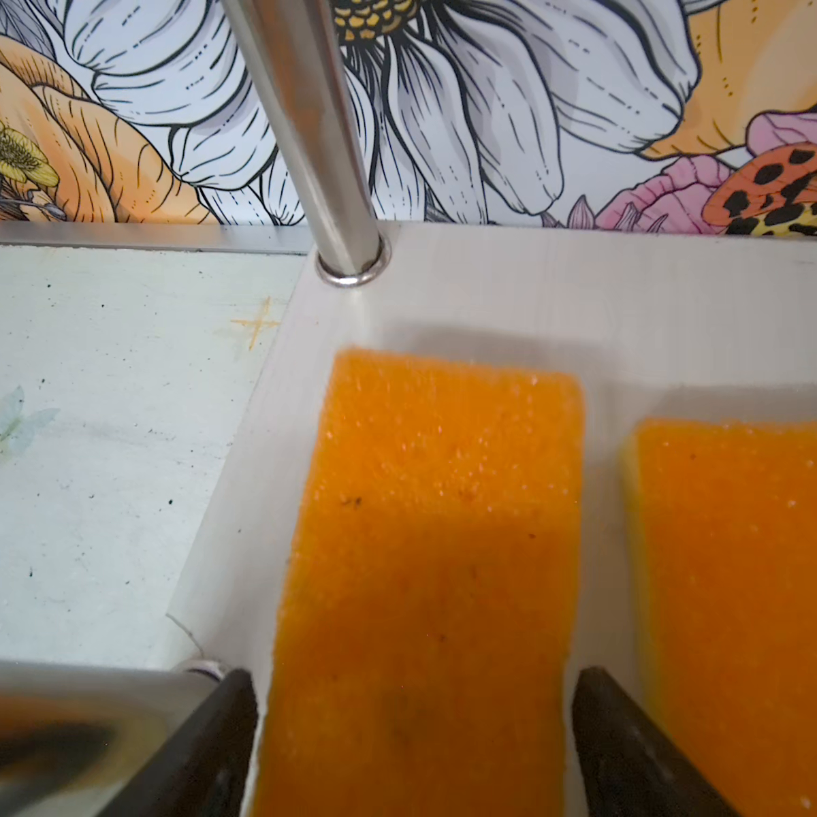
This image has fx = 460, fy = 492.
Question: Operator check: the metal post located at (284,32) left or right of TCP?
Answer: left

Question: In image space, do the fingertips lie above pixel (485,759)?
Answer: yes

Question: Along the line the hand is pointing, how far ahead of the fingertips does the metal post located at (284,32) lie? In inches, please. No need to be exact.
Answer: 3

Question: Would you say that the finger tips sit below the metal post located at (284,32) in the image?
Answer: yes

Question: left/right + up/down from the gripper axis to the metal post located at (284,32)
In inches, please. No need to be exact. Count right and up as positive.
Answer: [-1, 5]

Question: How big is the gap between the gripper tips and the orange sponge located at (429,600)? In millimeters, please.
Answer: 16

